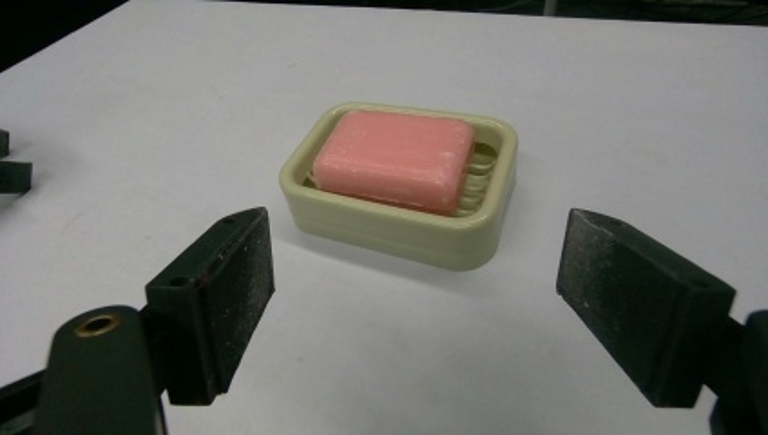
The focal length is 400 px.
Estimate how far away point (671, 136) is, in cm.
23.9
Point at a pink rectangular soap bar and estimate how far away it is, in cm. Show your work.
Pixel: (393, 156)
Endpoints: (327, 142), (464, 170)
Size in pixels = √((464 − 327)² + (170 − 142)²) = 140 px
Actual size ≈ 7.4 cm
Depth = focal length × actual size / size in pixels = 400 × 7.4 / 140 = 21.1 cm
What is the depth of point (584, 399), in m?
0.156
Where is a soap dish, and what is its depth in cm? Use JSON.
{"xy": [451, 241], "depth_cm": 18.8}
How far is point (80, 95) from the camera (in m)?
0.399
